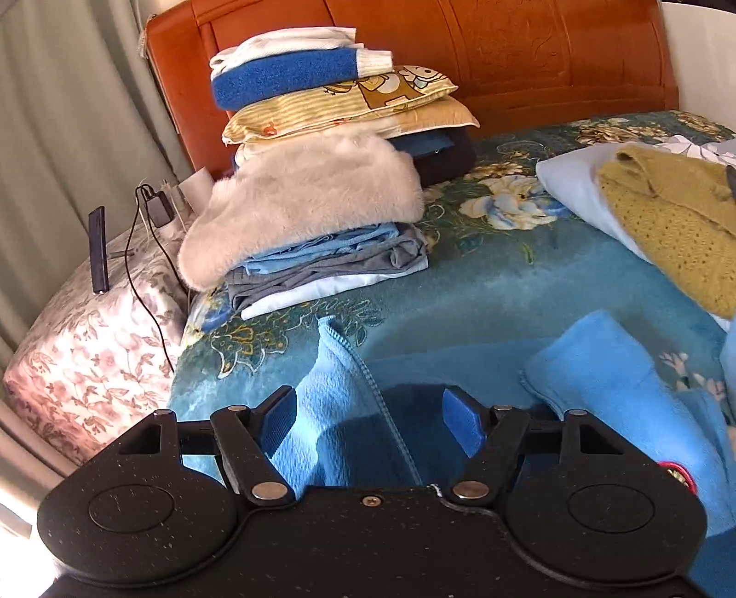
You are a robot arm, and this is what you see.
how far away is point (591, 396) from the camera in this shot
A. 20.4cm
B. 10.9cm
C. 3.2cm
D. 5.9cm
A

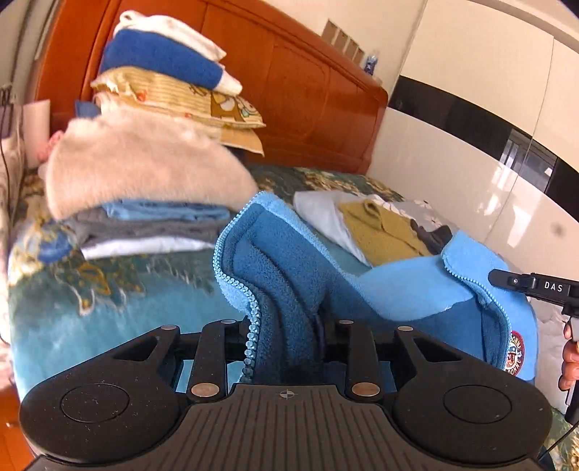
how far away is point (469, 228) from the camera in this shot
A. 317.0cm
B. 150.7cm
B

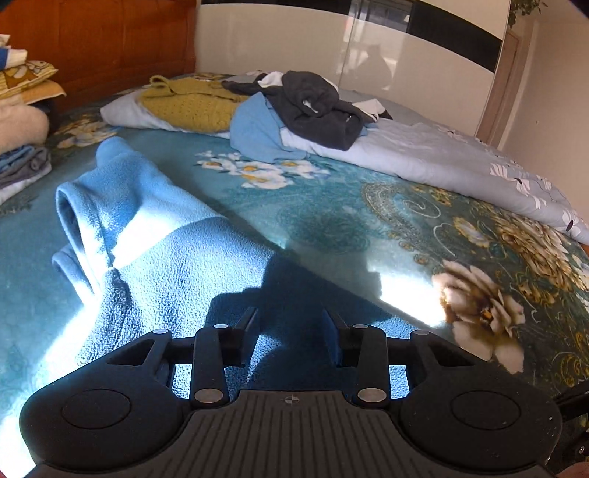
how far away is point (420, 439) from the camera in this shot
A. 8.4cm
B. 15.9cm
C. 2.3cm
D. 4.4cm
D

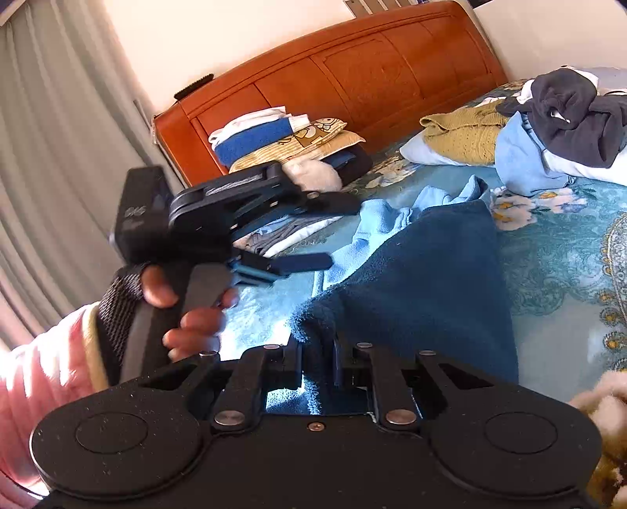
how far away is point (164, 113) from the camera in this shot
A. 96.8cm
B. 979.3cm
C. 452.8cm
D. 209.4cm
A

